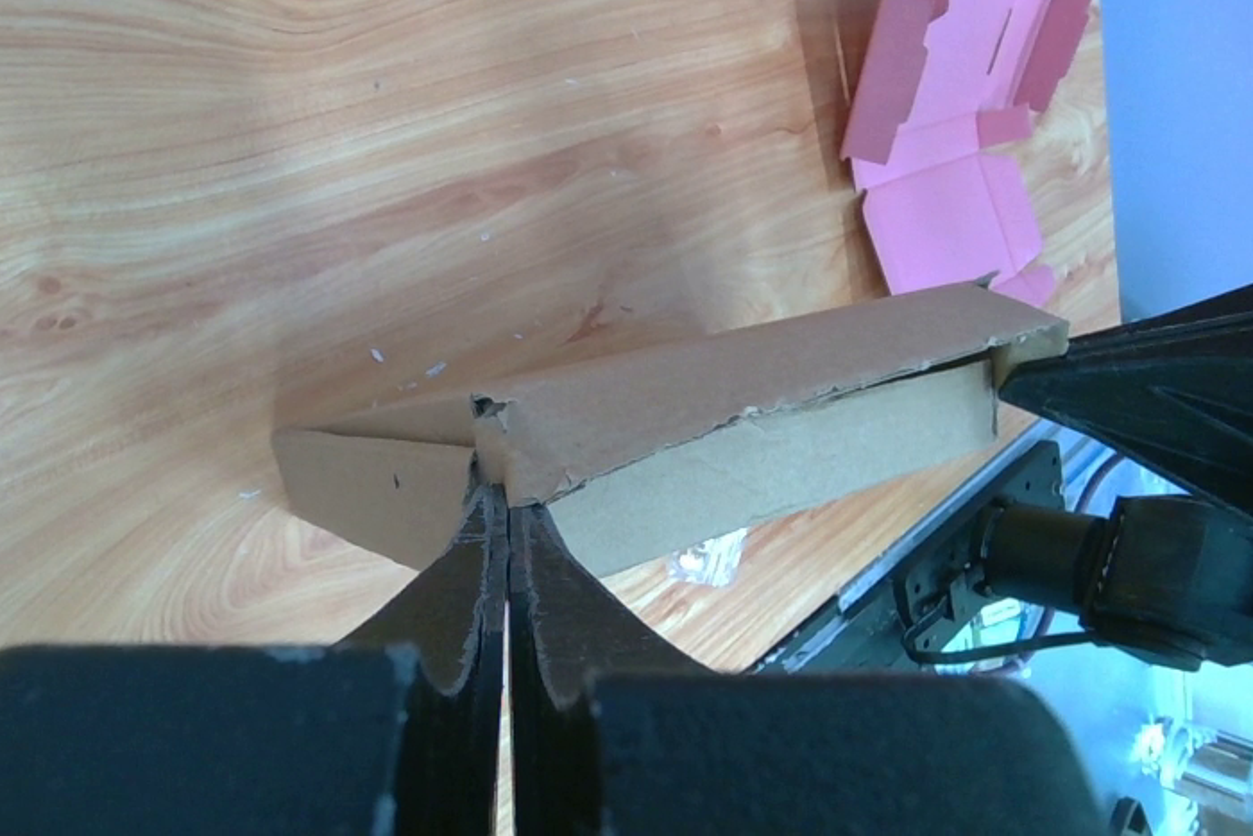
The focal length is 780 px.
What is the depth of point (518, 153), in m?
0.30
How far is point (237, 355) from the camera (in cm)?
24.8
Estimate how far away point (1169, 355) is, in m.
0.21
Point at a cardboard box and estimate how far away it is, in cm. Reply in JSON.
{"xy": [677, 441], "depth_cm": 16.4}
